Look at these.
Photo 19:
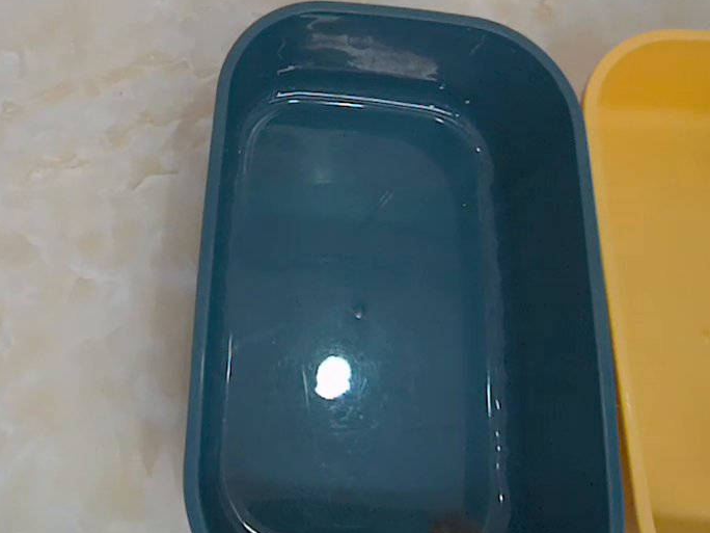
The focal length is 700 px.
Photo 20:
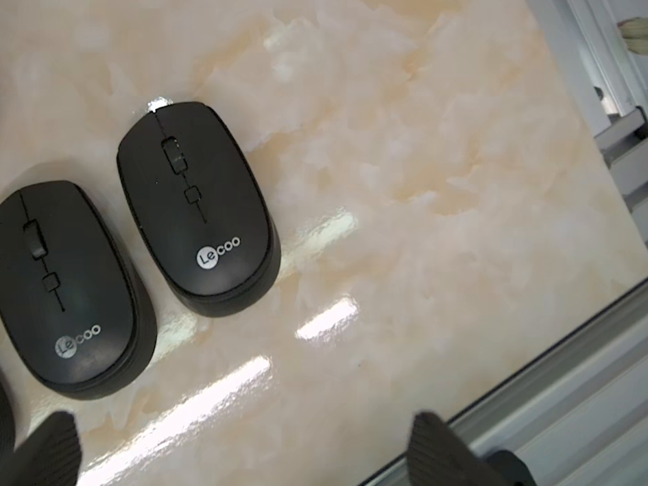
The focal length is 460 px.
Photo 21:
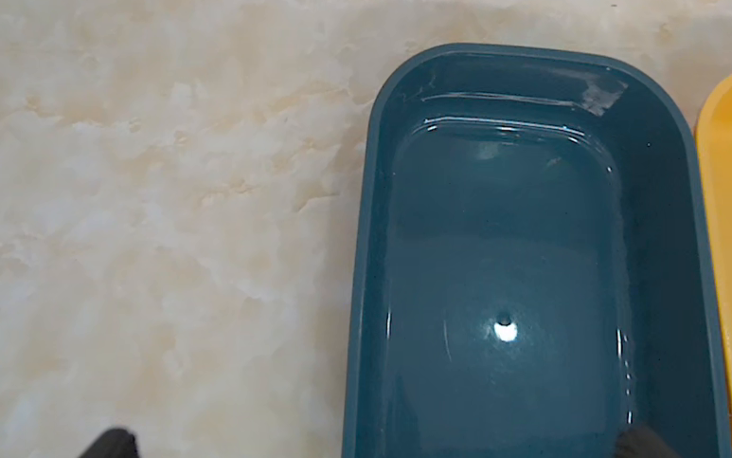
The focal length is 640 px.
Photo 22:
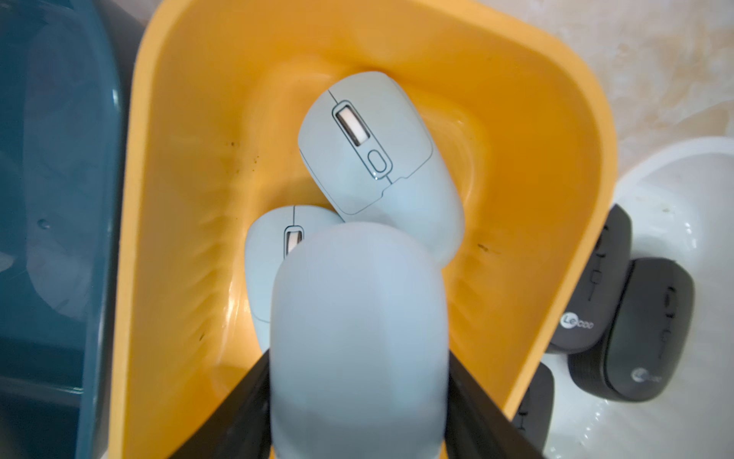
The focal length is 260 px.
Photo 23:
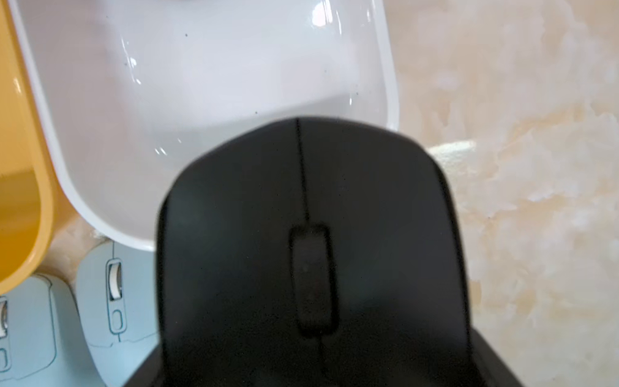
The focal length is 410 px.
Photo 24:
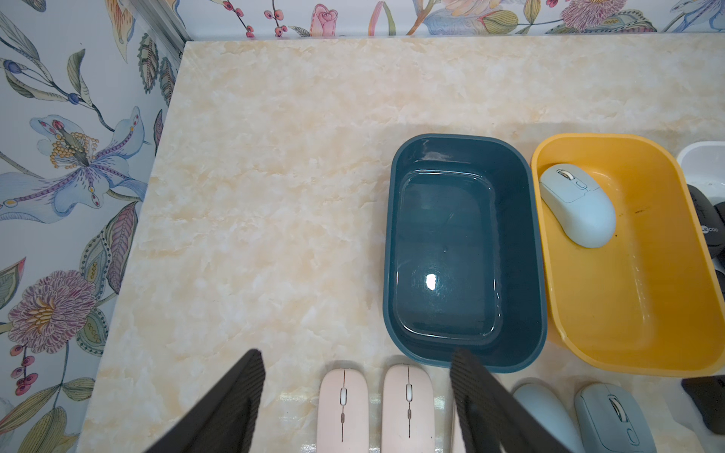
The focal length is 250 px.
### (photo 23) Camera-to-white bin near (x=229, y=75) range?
9.5 in

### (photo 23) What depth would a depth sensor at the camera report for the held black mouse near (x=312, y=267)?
2.9 in

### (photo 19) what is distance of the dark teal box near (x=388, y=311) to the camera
14.4 in

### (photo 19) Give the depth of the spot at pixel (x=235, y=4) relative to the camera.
15.1 in

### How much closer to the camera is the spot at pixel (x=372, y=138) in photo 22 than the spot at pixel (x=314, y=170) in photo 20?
5.2 in

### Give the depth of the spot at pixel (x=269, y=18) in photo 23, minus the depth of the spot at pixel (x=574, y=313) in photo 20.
-2.5 in

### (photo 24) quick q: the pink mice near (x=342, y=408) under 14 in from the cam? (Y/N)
Y

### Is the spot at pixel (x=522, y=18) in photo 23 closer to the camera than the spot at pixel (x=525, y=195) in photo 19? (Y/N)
Y

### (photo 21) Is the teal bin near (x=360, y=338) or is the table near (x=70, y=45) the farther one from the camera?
the table

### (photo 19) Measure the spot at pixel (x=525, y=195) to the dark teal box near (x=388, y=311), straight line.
3.3 in

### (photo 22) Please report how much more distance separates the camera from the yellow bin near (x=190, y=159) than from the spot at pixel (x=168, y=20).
1.2 in

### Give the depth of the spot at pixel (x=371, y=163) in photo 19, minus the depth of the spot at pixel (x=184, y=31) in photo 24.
-3.6 in

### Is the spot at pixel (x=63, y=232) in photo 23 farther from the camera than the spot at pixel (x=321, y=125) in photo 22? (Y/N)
Y

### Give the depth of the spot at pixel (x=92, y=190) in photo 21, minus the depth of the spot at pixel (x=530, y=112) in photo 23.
4.9 in

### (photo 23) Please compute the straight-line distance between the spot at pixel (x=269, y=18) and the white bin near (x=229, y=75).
1.5 in

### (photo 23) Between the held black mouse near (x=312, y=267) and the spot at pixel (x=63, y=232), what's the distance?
10.1 in

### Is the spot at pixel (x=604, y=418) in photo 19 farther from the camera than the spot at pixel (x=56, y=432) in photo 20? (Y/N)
Y

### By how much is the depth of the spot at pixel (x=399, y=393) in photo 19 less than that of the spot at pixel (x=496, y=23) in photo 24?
3.7 in

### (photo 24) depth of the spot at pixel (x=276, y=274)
13.4 in

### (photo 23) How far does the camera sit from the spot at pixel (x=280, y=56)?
9.3 in

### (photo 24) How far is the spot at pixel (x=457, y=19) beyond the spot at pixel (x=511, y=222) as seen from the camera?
5.0 in

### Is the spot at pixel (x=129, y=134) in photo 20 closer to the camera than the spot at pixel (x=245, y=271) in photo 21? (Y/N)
Y

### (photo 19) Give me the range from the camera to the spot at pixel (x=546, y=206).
14.0 in

